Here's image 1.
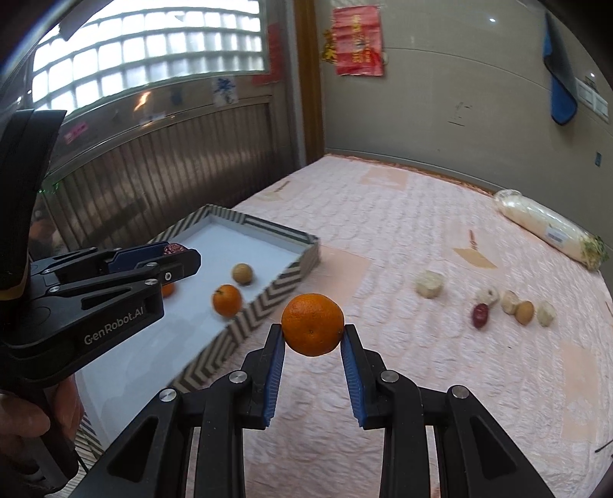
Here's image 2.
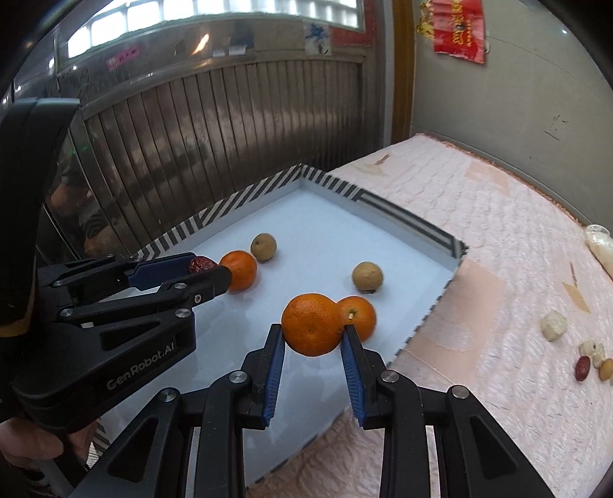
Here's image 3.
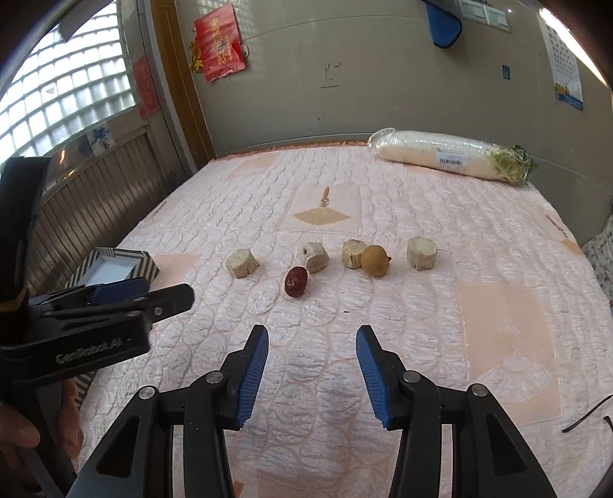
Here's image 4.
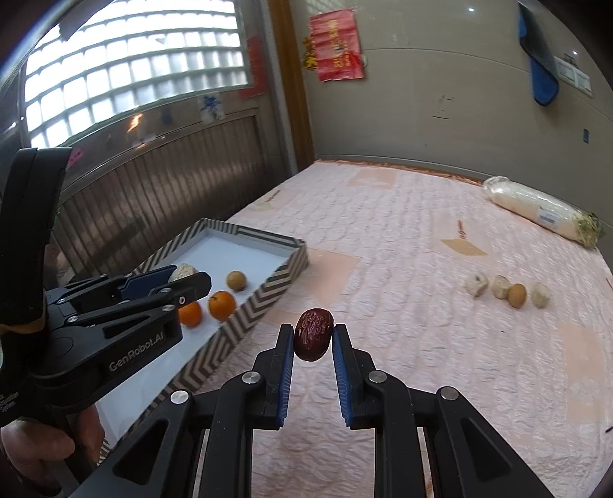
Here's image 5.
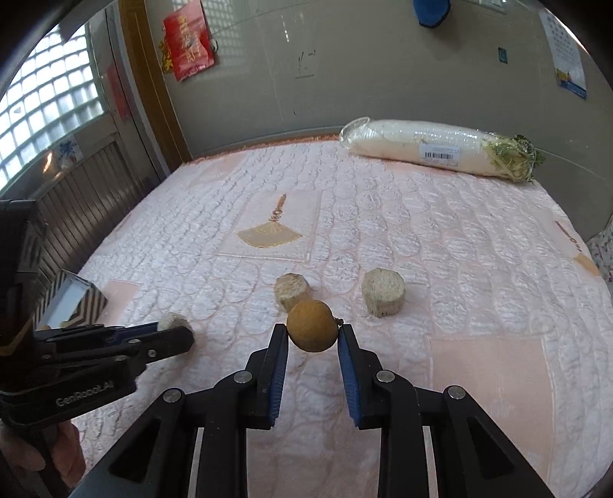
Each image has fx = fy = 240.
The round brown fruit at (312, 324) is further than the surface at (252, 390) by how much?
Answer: 3.4 centimetres
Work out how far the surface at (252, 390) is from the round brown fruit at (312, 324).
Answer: 4.3 centimetres
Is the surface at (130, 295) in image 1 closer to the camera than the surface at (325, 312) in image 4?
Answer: Yep
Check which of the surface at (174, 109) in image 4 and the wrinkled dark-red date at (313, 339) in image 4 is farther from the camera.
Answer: The surface at (174, 109) in image 4
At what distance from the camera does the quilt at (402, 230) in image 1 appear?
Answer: 33.5 centimetres
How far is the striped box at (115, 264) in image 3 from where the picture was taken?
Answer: 31.4 centimetres
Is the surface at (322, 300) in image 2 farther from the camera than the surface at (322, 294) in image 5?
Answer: Nope
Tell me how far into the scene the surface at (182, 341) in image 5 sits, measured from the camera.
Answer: 14.1 centimetres
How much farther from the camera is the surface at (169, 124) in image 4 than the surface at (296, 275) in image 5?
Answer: 19.3 centimetres
